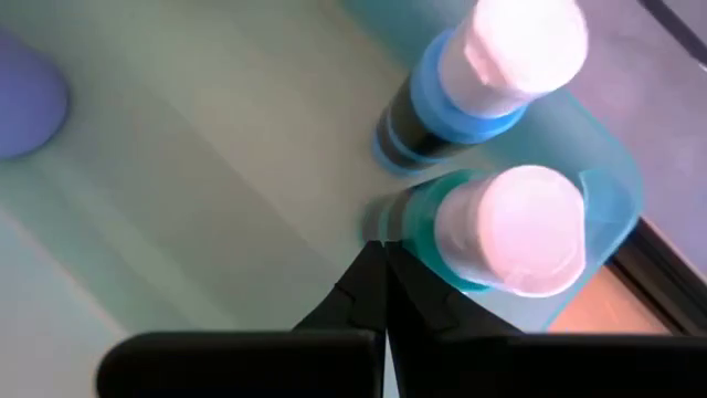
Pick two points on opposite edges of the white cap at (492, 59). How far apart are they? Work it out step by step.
Actual span ≈ 3.1 cm
Edge pixels: (441, 59), (584, 59)
Span in the image = 584 - 441 = 143 px
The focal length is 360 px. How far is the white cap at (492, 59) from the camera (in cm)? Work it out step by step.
Depth = focal length * actual span / span in the image = 360 * 3.1 / 143 = 7.8 cm
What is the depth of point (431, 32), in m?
0.162
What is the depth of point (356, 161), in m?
0.172
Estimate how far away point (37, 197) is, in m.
0.153
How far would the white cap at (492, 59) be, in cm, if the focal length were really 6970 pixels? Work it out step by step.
Depth = focal length * actual span / span in the image = 6970 * 3.1 / 143 = 151.1 cm
